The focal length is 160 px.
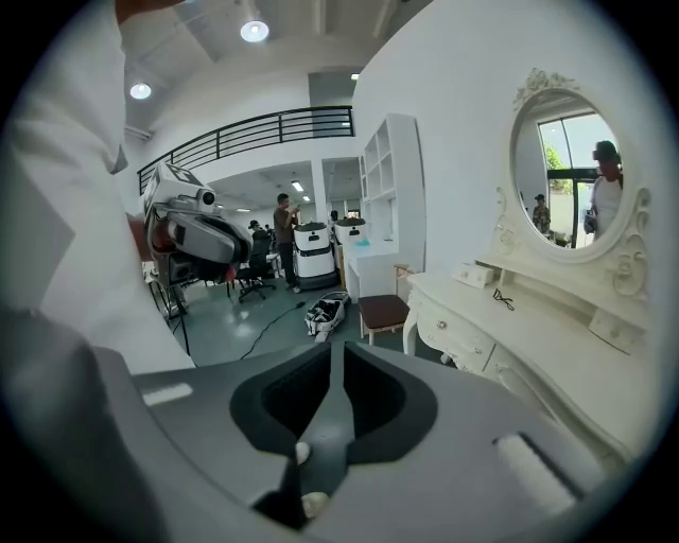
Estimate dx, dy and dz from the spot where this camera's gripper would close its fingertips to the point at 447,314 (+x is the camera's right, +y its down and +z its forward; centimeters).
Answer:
(41.9, 12.1, 42.2)

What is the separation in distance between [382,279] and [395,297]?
201 mm

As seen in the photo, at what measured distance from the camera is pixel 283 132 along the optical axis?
2.896 m

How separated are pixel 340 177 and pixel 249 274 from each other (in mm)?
3835

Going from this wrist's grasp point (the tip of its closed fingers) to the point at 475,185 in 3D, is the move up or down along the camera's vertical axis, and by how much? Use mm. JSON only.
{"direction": "up", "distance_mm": 555}

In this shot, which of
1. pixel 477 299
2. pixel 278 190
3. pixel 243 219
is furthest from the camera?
pixel 243 219

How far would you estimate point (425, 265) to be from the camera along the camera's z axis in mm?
1436

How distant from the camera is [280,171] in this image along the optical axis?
3604 mm

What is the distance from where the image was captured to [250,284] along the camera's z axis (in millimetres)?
2993

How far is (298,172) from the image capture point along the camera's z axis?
389.5 centimetres

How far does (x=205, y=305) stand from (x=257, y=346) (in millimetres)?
1956

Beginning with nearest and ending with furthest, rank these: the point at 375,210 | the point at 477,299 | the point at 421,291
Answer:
the point at 477,299
the point at 421,291
the point at 375,210

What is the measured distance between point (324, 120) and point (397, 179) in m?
3.311

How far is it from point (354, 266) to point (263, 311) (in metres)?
1.659

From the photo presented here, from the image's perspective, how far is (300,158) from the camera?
3.059 m

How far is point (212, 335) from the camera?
5.637 ft

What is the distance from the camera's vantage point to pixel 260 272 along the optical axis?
2.911 metres

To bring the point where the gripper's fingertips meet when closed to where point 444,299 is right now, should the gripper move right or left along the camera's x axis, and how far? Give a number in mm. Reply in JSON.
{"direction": "right", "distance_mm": 415}

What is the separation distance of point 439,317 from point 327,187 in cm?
528.4

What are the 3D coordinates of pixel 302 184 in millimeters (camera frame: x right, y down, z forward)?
(-1128, -2680, 4660)

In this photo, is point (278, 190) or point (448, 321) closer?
point (448, 321)

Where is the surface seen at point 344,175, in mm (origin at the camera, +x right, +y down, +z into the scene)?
(171, -2810, 4428)

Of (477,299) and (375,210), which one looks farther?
(375,210)

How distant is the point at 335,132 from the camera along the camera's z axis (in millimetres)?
2994

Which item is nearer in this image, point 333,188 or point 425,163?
point 425,163

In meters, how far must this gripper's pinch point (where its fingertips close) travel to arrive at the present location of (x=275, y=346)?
1.765

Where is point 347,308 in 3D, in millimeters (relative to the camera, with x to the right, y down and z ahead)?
(121, 541, 2150)
